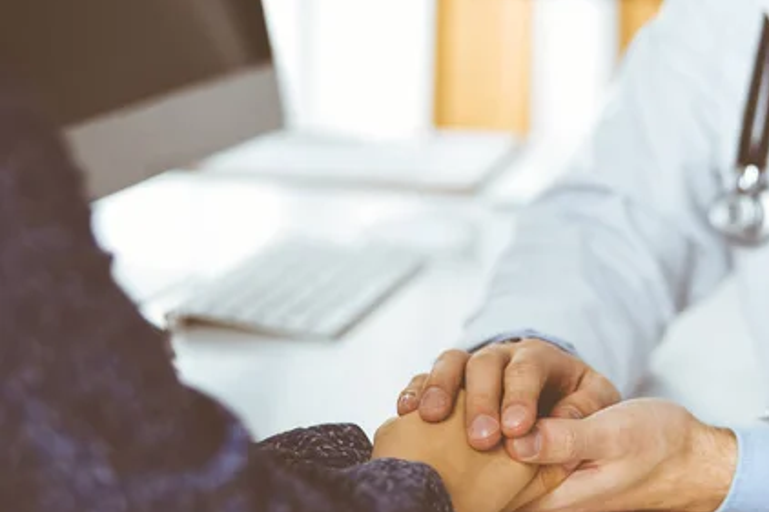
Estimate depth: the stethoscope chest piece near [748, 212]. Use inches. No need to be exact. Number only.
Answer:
59
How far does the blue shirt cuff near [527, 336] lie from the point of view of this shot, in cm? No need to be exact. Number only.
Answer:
138
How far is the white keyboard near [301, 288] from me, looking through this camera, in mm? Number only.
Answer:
1577
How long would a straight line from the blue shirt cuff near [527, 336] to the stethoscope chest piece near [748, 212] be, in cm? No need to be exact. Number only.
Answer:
23
